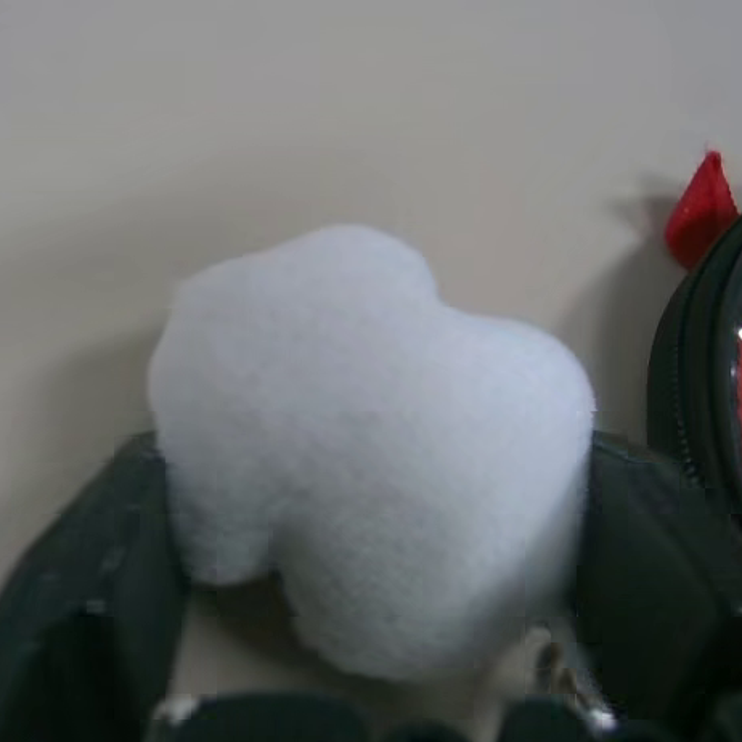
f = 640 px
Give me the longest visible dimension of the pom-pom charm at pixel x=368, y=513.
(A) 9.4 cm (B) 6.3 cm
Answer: B
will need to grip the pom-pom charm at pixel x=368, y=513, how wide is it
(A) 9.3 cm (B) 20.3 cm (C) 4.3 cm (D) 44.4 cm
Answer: C
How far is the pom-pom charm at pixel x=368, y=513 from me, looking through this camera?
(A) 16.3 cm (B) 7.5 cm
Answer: B
